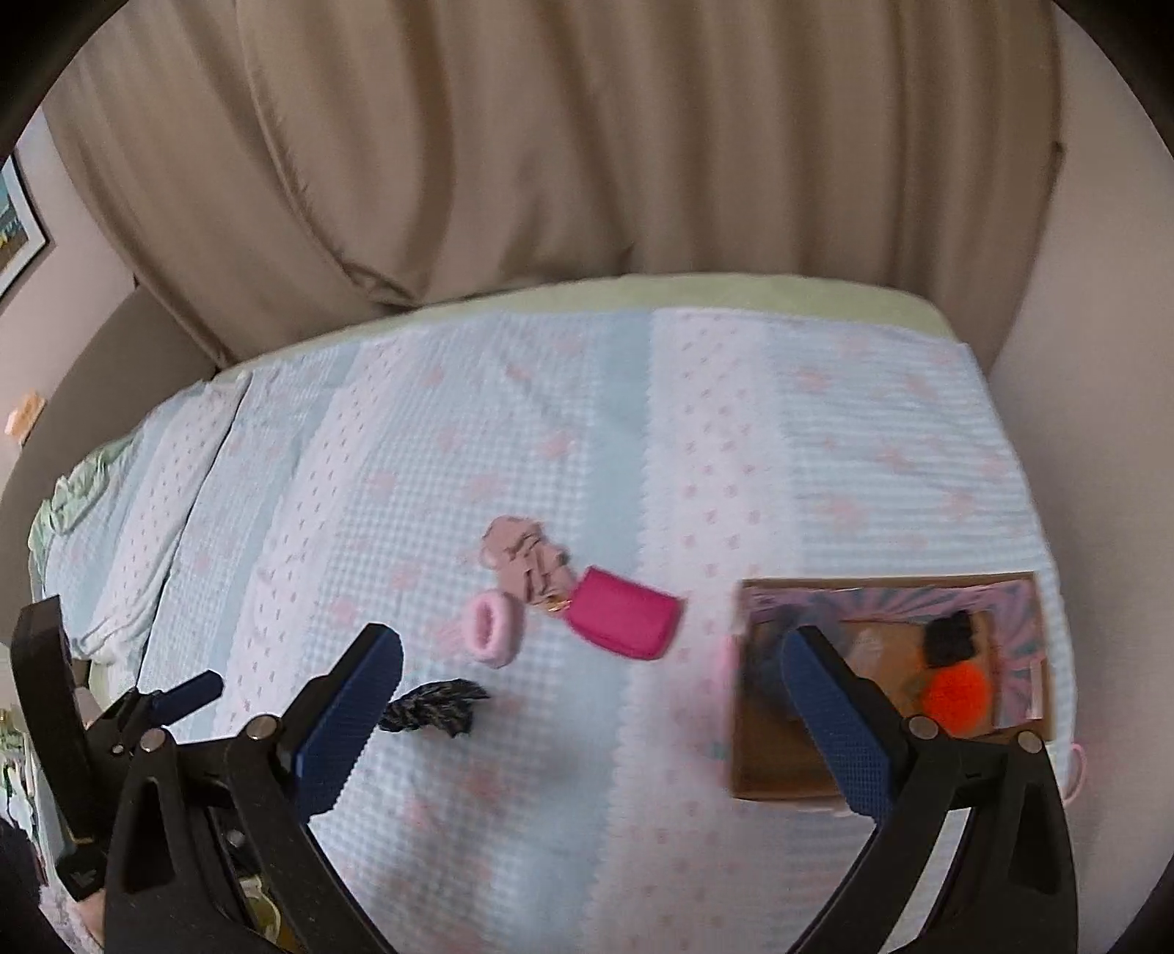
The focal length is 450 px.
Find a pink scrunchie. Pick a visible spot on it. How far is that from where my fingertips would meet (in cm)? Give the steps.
Where the fingertips would meet: pixel (593, 621), depth ≈ 12.9 cm
Pink scrunchie: pixel (491, 624), depth ≈ 41.1 cm
Forward = object depth - fingertip depth = 41.1 - 12.9 = 28.2 cm
Right of the fingertips ≈ -9.4 cm
Down from the fingertips ≈ 8.4 cm
Distance = √(forward² + right² + down²) = √(28.2² + (-9.4)² + 8.4²) = 30.9 cm
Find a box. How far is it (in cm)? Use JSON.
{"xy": [776, 763], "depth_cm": 31.2}
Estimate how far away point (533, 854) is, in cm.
30.9
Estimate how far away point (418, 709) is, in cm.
38.2
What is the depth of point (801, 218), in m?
0.597
